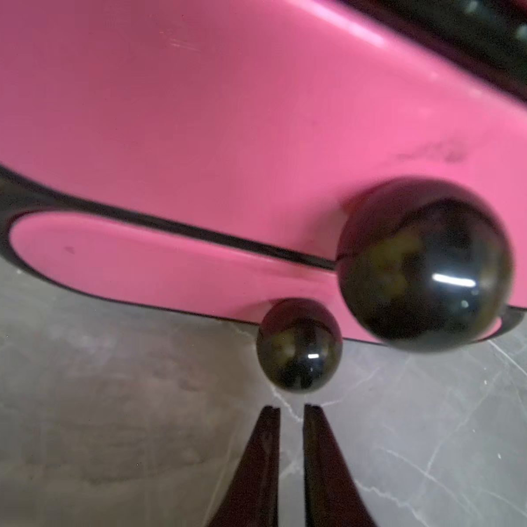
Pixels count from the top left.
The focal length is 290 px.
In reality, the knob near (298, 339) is 2.9 centimeters wide.
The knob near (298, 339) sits 9.5 centimeters from the camera.
